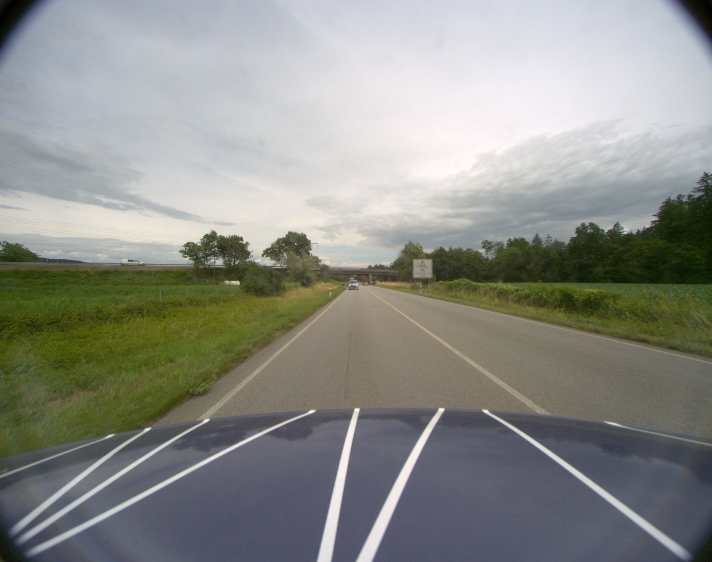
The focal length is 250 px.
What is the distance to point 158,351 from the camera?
7.39 m

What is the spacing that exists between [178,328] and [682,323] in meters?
18.5

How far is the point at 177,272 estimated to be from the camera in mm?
68120

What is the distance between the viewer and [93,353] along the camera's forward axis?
7207mm

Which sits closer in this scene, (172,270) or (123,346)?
(123,346)

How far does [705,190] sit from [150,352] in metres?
119

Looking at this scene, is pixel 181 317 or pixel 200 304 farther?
pixel 200 304

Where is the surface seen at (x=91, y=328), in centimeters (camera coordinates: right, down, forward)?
(-967, 162, 907)

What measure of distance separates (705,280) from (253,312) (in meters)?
106

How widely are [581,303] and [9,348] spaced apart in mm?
20714

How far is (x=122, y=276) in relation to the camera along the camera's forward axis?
61.0 m

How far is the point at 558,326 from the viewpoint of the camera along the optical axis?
808 cm

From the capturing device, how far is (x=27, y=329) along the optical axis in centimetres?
776

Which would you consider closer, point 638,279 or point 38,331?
point 38,331

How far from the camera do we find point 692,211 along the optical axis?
68.8 meters

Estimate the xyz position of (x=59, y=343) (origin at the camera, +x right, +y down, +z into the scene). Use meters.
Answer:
(-9.04, 1.81, 7.58)

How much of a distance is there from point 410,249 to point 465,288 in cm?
2740

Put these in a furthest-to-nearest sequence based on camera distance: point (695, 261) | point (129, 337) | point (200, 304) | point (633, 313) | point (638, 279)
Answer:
point (638, 279), point (695, 261), point (200, 304), point (633, 313), point (129, 337)

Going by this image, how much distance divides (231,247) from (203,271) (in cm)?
1067

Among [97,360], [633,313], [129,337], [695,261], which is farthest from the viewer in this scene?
[695,261]

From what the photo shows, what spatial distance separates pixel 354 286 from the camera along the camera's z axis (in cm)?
4902

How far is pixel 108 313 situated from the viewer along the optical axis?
33.5 feet

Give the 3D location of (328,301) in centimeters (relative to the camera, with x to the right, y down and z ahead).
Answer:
(-236, 140, 2016)
